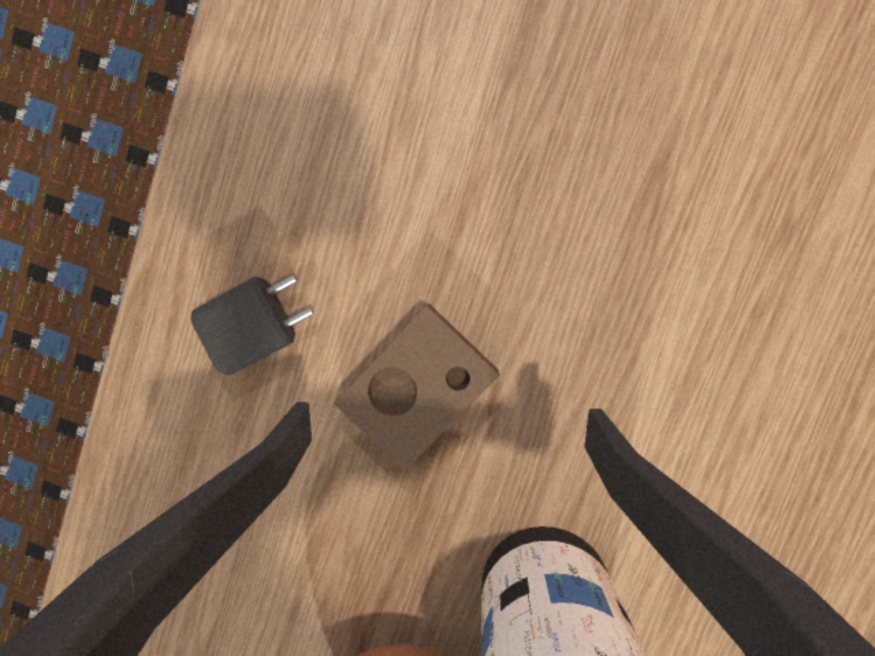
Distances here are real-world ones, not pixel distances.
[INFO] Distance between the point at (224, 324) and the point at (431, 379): 4 in
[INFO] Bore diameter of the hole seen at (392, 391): 1 in
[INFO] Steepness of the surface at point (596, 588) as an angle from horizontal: 90 deg
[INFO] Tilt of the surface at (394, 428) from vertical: 90 deg
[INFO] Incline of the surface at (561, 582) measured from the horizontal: 90 deg
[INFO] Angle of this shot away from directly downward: 7 deg
